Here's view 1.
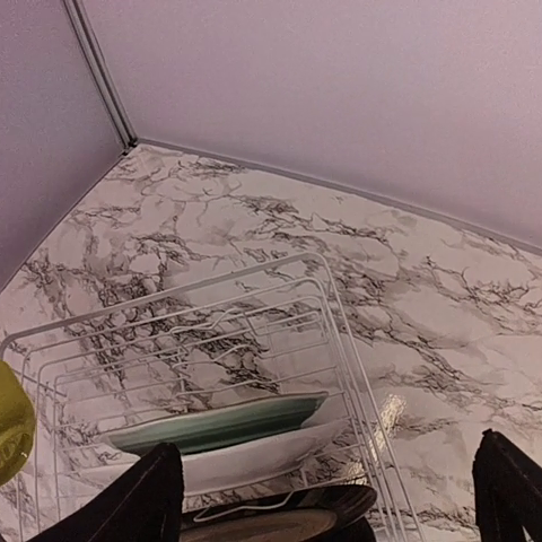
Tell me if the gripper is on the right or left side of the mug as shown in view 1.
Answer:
Right
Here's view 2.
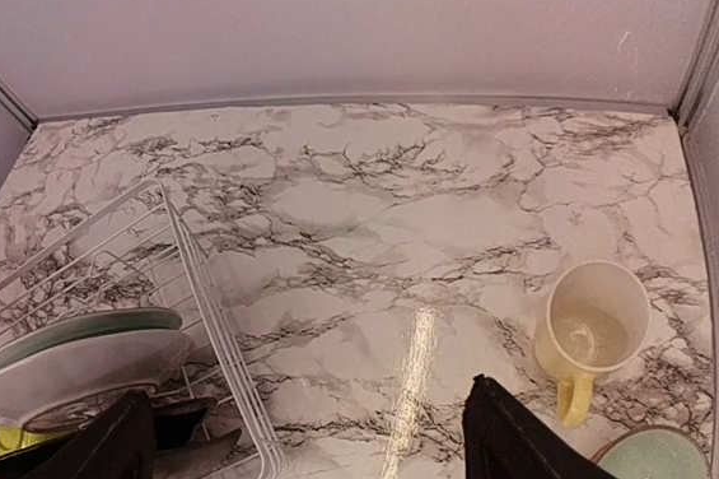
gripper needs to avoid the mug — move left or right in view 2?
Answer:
Left
